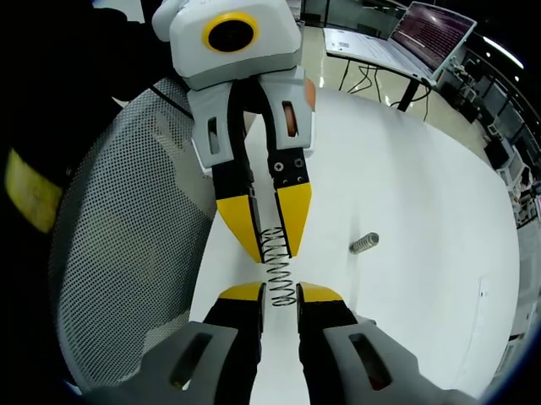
**Question:** Along the viewing direction, how far away is the point at (x=394, y=288) (cm)? Answer in JSON.
**Answer:** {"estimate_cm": 19.1}

**Question:** Is the point at (x=301, y=261) or the point at (x=138, y=218) the nearer one? Answer in JSON.
**Answer:** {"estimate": "point at (x=138, y=218)"}

**Question:** How far away does the point at (x=344, y=222) sit from the point where this was shot (cm)? Answer in JSON.
**Answer:** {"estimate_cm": 23.4}

**Question:** For the log: distance between the point at (x=394, y=288) and the point at (x=344, y=222) (cm)? Answer in JSON.
**Answer:** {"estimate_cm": 12.4}

